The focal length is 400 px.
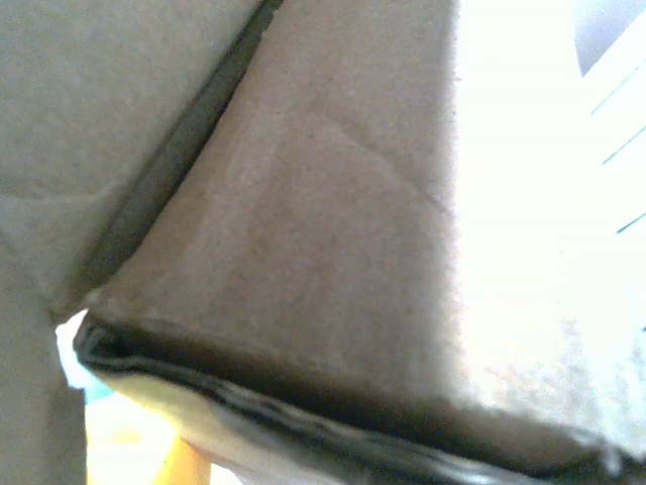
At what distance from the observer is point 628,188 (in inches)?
13.81

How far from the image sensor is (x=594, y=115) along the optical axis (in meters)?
0.458

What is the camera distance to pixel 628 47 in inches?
17.80

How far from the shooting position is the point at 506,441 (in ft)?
0.284

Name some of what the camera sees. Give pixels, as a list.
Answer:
- cardboard [333,231]

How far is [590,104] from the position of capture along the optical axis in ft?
1.551

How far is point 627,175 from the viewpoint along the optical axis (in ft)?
1.179

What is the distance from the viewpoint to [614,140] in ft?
1.312

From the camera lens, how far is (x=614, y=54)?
47.5cm
